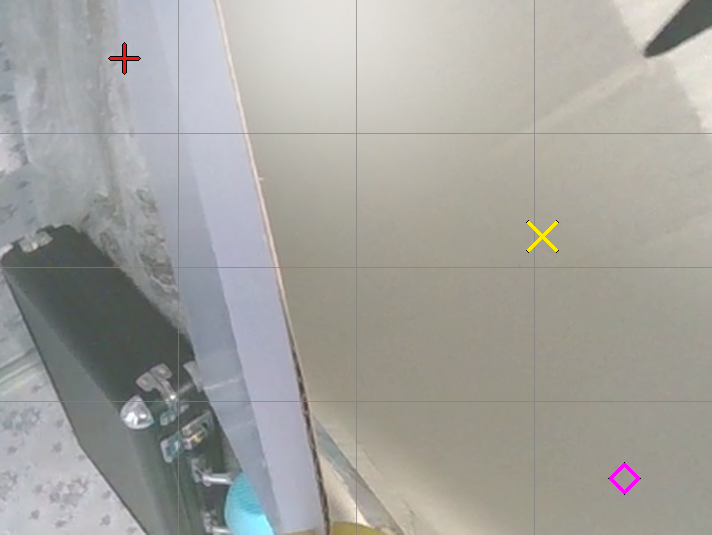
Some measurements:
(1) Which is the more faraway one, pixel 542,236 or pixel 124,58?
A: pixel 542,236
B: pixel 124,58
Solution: B
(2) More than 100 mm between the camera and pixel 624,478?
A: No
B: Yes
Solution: B
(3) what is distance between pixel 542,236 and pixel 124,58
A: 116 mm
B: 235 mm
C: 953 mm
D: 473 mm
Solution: B
